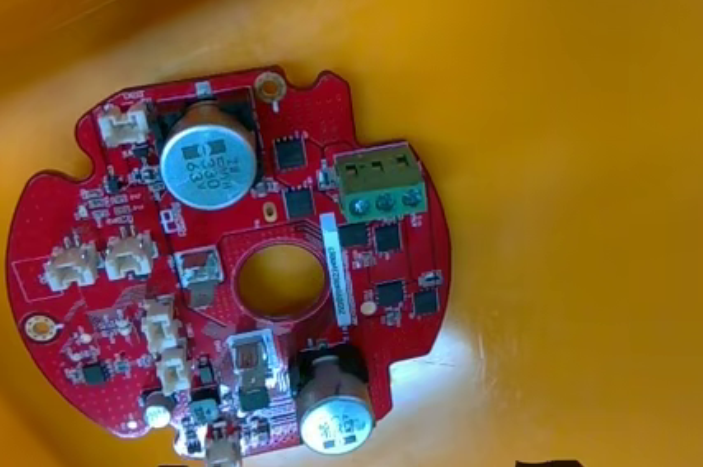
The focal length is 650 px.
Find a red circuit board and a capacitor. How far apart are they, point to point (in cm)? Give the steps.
Red circuit board: at (66, 337), depth ≈ 13.4 cm
Capacitor: at (209, 158), depth ≈ 10.9 cm
Gap in the image plane ≈ 5.1 cm
Depth gap = 13.4 − 10.9 = 2.5 cm
Total distance = √(gap in the image plane² + depth gap²) = √(5.1² + 2.5²) = 5.7 cm
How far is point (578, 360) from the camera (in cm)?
15.9
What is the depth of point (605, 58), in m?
0.128
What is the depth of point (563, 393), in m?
0.163
